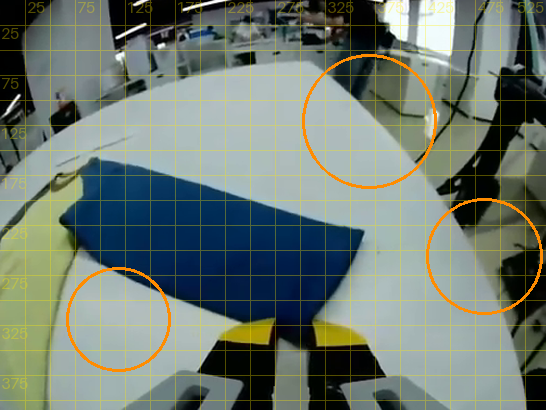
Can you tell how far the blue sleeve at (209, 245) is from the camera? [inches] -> ~6.3 inches.
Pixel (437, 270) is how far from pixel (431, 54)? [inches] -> ~187.6 inches.
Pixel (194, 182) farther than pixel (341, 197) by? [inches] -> ~1.3 inches.
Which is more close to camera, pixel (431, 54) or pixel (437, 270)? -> Pixel (437, 270).
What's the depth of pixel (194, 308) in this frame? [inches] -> ~5.1 inches.
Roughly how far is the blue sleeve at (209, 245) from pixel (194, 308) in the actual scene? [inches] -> ~1.9 inches.
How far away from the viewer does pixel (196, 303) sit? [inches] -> ~5.1 inches.
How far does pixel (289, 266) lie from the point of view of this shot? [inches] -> ~5.6 inches.
